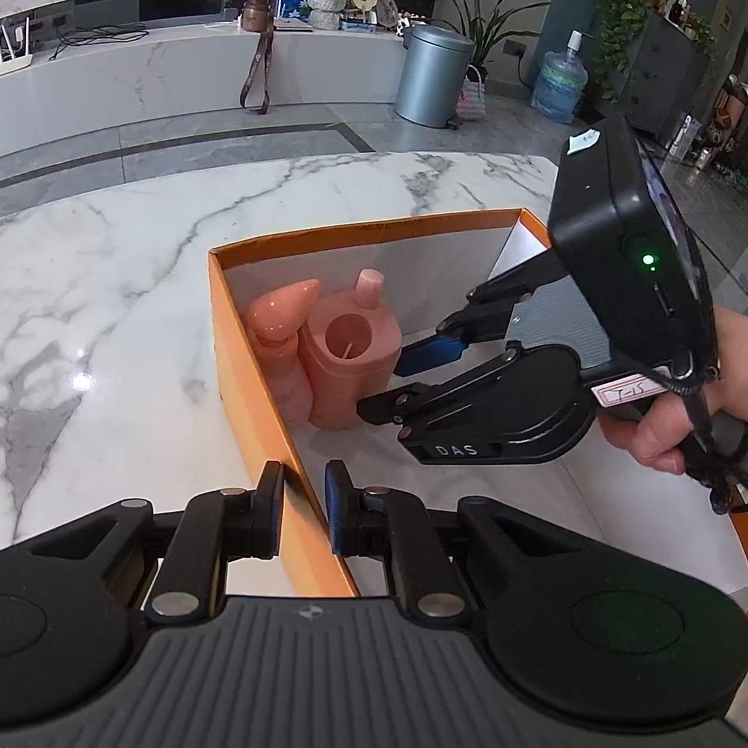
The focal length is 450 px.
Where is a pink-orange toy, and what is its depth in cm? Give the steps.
Location: (350, 347)
Edges: (300, 357), (400, 342)
Span in the image = √((400 - 300)² + (357 - 342)²) = 101 px
Real span ≈ 5.4 cm
Distance = focal length · real span / span in the image = 450 · 5.4 / 101 = 24.1 cm
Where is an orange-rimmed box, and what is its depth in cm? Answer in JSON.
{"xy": [596, 491], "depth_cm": 27.9}
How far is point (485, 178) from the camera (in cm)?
53.5
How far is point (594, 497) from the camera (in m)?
0.276
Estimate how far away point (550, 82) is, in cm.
190.6
